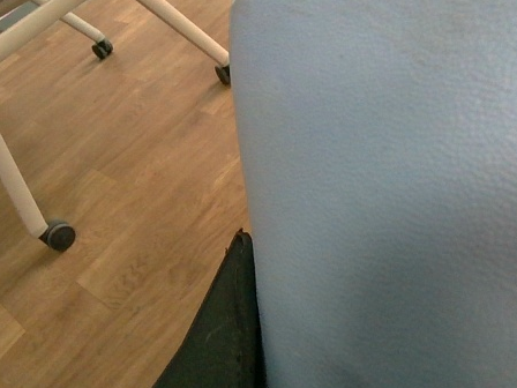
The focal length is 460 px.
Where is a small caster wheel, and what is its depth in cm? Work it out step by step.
Pixel: (60, 234)
Edges: (47, 228), (72, 243)
Size in the image = sqrt((72 - 47)^2 + (243 - 228)^2) = 29 px
True size: about 5.7 cm
Distance from the camera = focal length * true size / size in the image = 460 * 5.7 / 29 = 90.4 cm
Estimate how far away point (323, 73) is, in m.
0.07
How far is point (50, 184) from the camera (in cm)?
105.2
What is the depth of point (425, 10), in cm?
6.1
